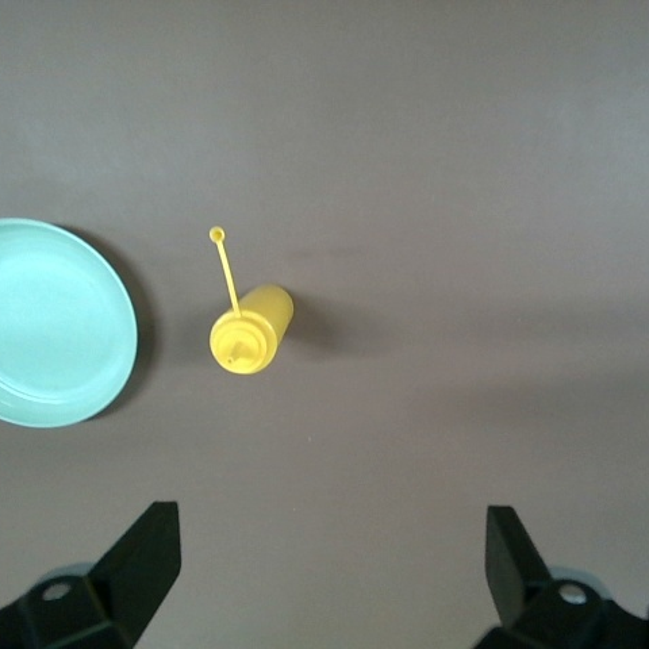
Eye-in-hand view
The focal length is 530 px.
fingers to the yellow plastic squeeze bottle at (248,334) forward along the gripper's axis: 0.205 m.
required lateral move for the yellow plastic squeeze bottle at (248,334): Left.
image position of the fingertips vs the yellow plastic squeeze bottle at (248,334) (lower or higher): Lower.
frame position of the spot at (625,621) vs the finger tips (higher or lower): Lower.
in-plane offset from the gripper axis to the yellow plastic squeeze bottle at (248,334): 0.074 m left / 0.031 m up.
